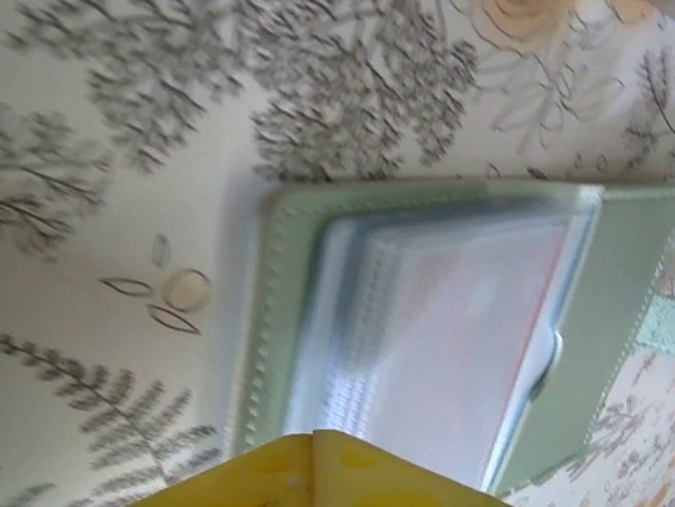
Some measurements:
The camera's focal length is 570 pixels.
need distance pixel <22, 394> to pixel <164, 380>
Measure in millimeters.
approx 21 mm

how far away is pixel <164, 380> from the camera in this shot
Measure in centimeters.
It's about 9.1 cm away.

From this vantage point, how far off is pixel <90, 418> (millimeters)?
About 85 mm.

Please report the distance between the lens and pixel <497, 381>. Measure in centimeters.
Somewhere near 13.7 cm.

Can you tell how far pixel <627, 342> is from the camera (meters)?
Estimated at 0.198 m.

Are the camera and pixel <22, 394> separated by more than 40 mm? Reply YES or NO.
YES

